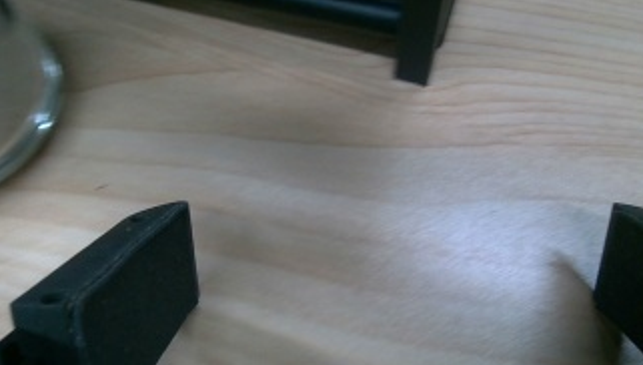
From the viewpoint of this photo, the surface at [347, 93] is 163 mm away.
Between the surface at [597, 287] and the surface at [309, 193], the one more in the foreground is the surface at [597, 287].
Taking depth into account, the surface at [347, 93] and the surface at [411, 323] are 85 mm apart.
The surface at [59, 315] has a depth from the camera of 62 mm.
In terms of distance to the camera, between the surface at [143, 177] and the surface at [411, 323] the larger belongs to the surface at [143, 177].
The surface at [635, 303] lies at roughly 81 mm from the camera.
